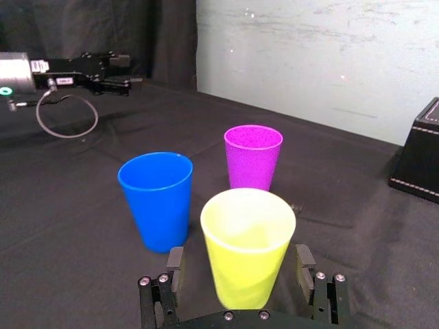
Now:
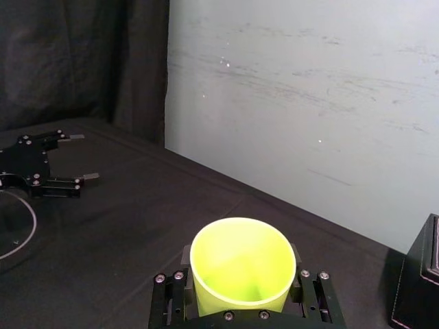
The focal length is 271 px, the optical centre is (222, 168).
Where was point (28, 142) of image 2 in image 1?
[88, 56]
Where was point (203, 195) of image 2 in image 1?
[230, 116]
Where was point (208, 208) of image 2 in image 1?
[234, 123]
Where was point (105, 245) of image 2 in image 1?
[149, 143]
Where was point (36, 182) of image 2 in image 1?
[97, 79]
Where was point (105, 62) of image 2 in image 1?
[143, 22]
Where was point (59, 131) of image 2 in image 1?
[110, 52]
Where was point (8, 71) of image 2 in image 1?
[65, 32]
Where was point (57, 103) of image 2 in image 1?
hidden
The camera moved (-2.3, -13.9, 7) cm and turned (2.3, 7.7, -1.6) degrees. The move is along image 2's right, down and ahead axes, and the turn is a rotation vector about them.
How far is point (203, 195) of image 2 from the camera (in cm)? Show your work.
Same point in image 1: (230, 116)
Lens distortion: small
With the camera's turn undone = (230, 116) rotated by (-2.3, -7.7, 1.6) degrees = (195, 127)
Shift in y = 127 − 195 = -68 px
Pixels from centre = 127 − 168 = -41 px
Depth = (focal length × move down − pixels from centre × move ahead) ÷ shift = (271 × (-13.9) − (-41) × 7) ÷ (-68) = (-3766.9 − (-287)) ÷ (-68) = -3479.9 ÷ (-68) = 51.2 cm
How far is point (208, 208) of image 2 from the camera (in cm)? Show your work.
Same point in image 1: (234, 123)
Lens distortion: small
With the camera's turn undone = (234, 123) rotated by (-2.3, -7.7, 1.6) degrees = (199, 134)
Shift in y = 134 − 208 = -74 px
Pixels from centre = 134 − 168 = -34 px
Depth = (focal length × move down − pixels from centre × move ahead) ÷ shift = (271 × (-13.9) − (-34) × 7) ÷ (-74) = (-3766.9 − (-238)) ÷ (-74) = -3528.9 ÷ (-74) = 47.7 cm
